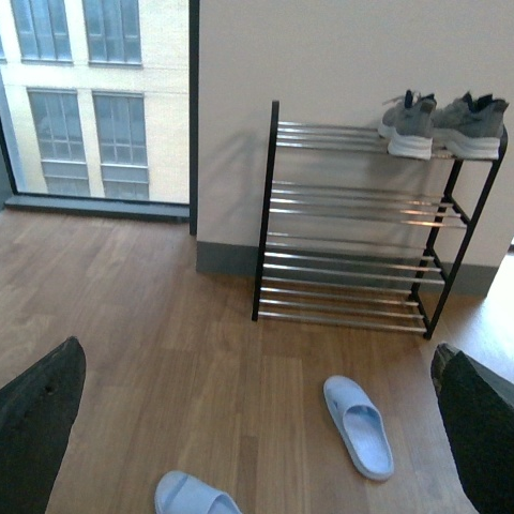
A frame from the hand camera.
Facing the lens head-on, would the slipper at pixel (358,418) be off to your left or right? Return JSON.
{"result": "left"}
With the camera turned upside down around its lens axis, which side of the sneaker at pixel (469,125) would the slipper at pixel (358,418) be on, right or left? Return JSON.
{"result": "right"}
Where should a robot be, right or left of the sneaker at pixel (469,125), to push it away from the side edge of the picture it's nearest? Return JSON.
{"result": "right"}
